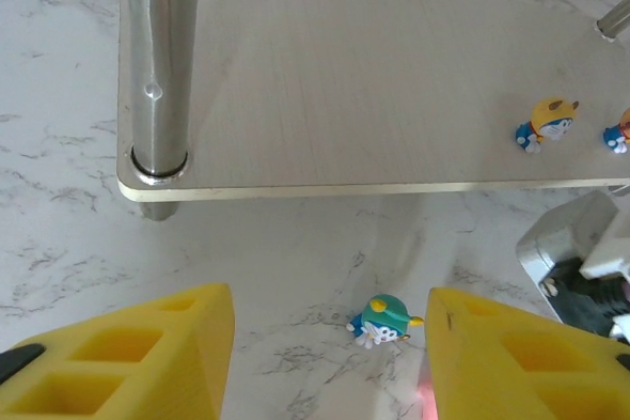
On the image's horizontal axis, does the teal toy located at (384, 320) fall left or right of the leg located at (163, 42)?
right
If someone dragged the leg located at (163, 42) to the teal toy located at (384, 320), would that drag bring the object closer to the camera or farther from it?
farther
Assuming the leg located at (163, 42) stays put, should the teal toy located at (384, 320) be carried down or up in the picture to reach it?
up
